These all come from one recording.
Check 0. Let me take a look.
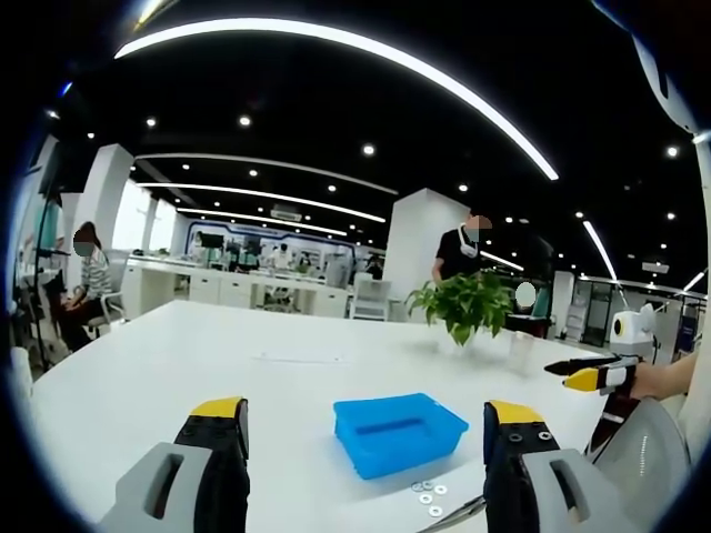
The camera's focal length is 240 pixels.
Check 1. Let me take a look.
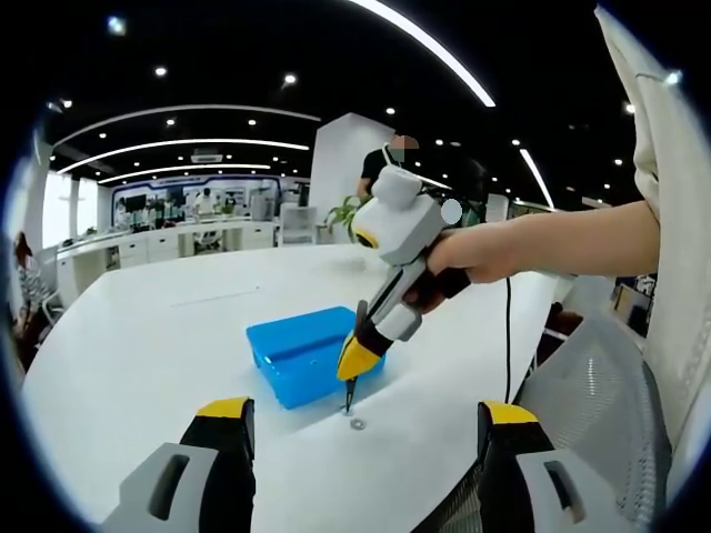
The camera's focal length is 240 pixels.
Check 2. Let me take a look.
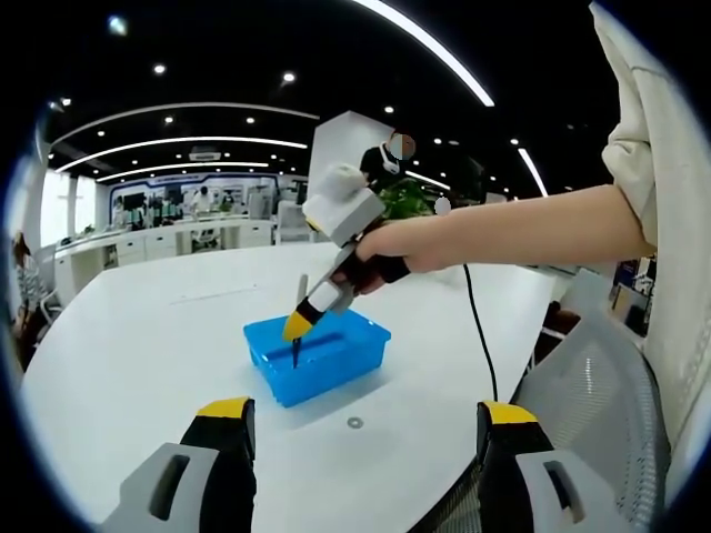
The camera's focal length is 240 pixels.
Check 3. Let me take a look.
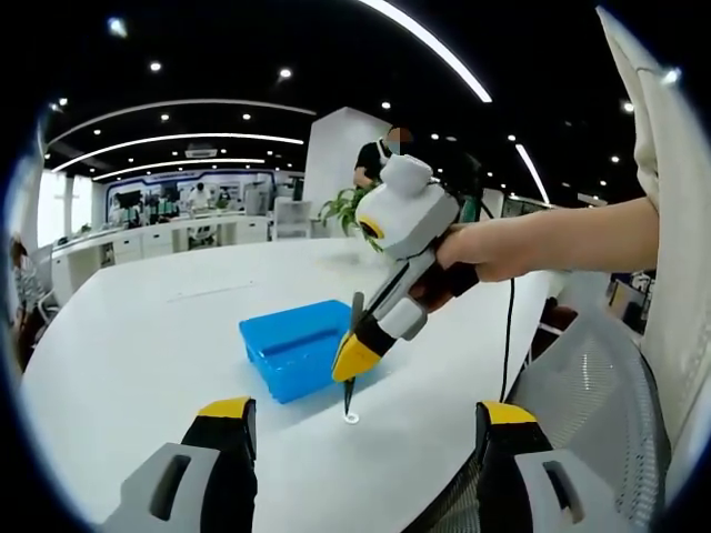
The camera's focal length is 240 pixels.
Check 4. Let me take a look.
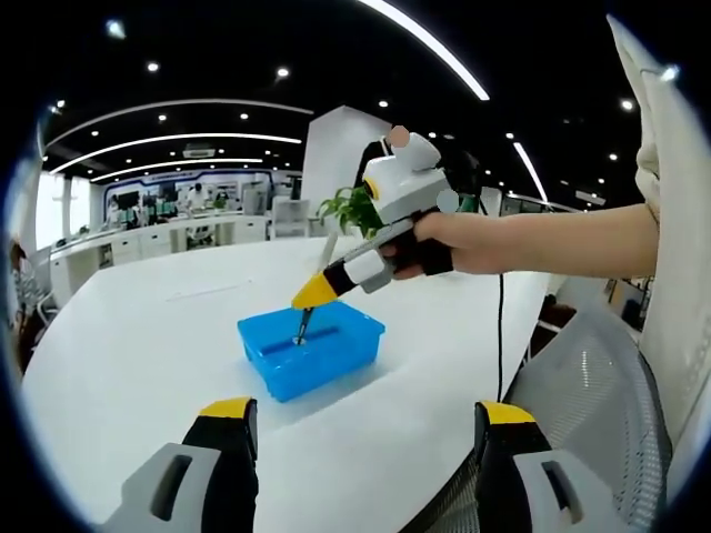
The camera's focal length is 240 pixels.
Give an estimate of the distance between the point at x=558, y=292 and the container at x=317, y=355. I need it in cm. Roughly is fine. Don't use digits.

One hundred forty-eight centimetres.

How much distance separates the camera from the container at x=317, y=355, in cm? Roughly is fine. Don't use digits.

Twenty-four centimetres.

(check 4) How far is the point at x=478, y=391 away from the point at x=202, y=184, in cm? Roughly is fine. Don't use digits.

Five hundred seventy-one centimetres.

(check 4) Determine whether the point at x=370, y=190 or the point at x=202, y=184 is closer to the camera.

The point at x=370, y=190.

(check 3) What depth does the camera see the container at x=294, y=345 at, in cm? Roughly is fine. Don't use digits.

Thirty-three centimetres.

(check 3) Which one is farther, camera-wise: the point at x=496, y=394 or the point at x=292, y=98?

The point at x=292, y=98.

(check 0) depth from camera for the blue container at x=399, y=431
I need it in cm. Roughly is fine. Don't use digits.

Thirty-two centimetres.

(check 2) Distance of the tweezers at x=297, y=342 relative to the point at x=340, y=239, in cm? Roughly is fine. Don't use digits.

Thirteen centimetres.

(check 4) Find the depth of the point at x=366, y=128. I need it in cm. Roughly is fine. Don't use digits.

Two hundred seventy-five centimetres.

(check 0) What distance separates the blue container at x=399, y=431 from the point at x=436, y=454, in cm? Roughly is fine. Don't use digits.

Eight centimetres.

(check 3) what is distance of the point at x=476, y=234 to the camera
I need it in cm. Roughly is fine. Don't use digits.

Seventeen centimetres.

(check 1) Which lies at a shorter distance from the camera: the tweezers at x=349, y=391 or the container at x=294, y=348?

The tweezers.

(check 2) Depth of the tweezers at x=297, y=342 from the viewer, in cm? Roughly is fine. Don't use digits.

Twenty-six centimetres.

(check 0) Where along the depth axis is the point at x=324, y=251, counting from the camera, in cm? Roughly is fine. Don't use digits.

Five hundred forty-six centimetres.

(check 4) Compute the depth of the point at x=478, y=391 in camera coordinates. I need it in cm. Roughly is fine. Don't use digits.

Twenty-seven centimetres.

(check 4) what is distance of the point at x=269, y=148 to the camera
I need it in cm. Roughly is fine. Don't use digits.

Four hundred twenty centimetres.

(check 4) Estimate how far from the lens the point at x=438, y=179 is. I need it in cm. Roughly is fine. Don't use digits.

Eighteen centimetres.

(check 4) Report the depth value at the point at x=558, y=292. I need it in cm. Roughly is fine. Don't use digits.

One hundred nine centimetres.

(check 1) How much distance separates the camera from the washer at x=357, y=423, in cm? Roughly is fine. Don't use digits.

Twenty-two centimetres.

